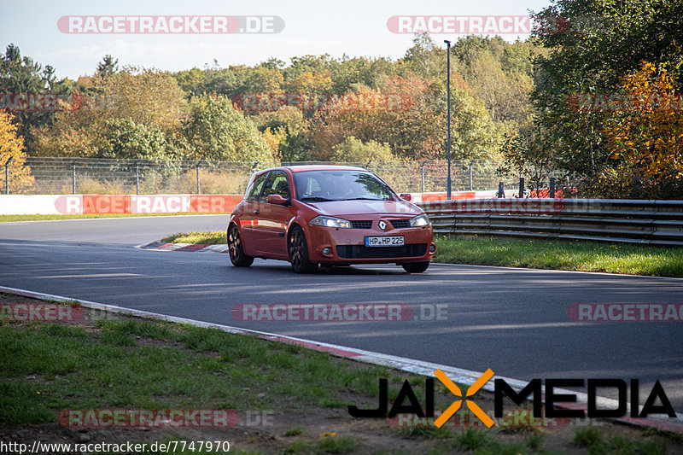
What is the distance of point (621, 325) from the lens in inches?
285

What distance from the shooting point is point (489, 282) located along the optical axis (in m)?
10.5

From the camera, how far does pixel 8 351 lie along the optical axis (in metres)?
6.20

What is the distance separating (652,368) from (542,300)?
314 cm

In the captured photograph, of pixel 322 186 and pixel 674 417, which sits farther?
pixel 322 186

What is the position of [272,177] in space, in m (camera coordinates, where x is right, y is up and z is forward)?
(-1.14, 0.84, 13.45)

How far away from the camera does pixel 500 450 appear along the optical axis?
372cm

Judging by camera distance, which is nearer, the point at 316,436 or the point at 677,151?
the point at 316,436

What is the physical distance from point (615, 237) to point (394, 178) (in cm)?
3053

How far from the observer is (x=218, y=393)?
16.0 feet

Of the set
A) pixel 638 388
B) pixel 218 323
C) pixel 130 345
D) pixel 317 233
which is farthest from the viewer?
pixel 317 233

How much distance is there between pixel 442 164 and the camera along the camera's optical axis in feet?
146

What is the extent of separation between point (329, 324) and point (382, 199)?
5.13 meters

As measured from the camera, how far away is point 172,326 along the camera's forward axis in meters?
7.36

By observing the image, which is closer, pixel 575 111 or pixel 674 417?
pixel 674 417

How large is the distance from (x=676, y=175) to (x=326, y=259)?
34.6 ft

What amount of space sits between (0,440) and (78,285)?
24.2 ft

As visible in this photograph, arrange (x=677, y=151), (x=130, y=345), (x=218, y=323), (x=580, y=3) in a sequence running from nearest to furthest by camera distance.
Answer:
(x=130, y=345) → (x=218, y=323) → (x=677, y=151) → (x=580, y=3)

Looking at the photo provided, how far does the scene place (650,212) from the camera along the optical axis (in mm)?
13492

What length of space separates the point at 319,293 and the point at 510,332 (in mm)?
3121

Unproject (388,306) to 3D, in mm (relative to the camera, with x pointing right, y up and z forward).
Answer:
(492, -824, 8383)

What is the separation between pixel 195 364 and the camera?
5.71m

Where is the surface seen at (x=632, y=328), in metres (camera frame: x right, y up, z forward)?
(2.56, -0.89, 7.10)
